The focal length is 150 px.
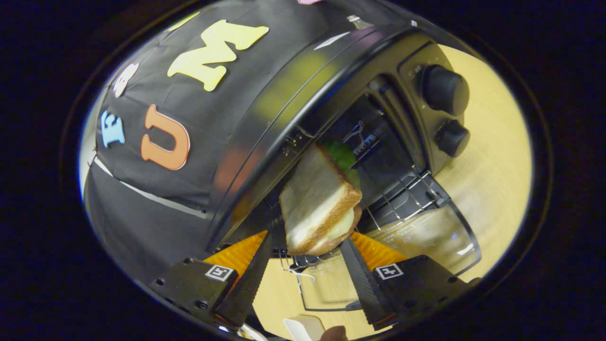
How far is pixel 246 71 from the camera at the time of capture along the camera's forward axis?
37.4 centimetres

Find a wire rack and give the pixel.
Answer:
(403, 193)

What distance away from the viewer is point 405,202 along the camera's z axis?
0.150 m

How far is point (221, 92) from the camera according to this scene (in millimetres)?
397

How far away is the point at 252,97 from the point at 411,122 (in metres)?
0.520

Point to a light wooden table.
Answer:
(493, 161)

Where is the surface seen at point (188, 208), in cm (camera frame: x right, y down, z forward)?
(-66.7, 22.6, 63.3)

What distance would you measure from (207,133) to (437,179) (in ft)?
2.171

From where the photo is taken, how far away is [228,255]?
0.266 feet

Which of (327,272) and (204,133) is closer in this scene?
(327,272)

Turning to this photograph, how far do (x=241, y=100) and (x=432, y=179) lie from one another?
1.866ft

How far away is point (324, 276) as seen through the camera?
0.672 ft

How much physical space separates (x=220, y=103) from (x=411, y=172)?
0.581m

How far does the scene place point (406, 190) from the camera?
6.00 inches

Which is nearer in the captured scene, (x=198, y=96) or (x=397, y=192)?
(x=397, y=192)

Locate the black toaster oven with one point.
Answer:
(294, 94)

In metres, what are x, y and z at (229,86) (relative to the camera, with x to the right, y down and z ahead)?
(-0.271, -0.343, 0.393)

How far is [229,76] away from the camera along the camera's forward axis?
0.365m

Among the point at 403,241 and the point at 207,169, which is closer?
the point at 403,241

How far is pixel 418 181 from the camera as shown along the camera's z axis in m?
0.142
